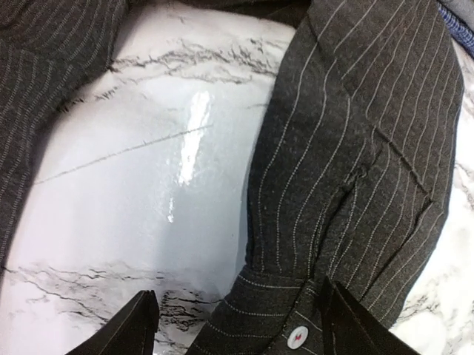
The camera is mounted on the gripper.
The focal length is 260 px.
The gripper needs to line up with the white button; what side-to-side move does that take?
[1] 2.8 centimetres right
[2] 2.8 centimetres left
=> 1
How far left or right should I steer the arm to line up with the cloth at 351,169?
[1] 5.5 centimetres left
[2] 5.5 centimetres right
=> 2
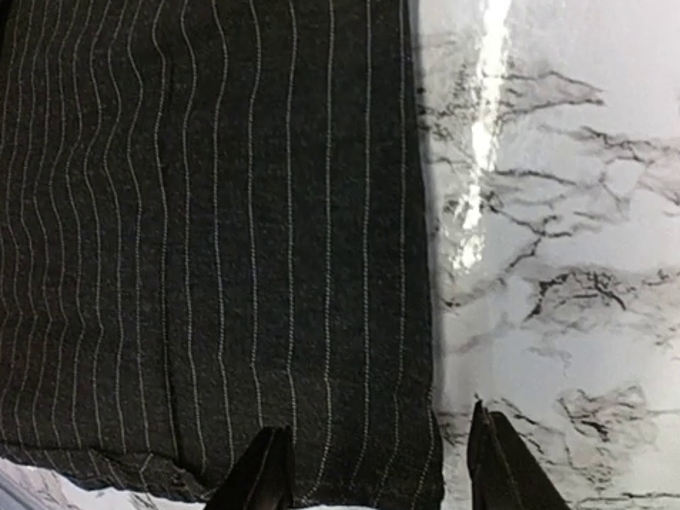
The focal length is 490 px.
The gripper needs to line up with the pinstriped cloth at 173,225; what side-to-side move does that take?
[1] 6.1 centimetres left
[2] 6.1 centimetres right
=> 1
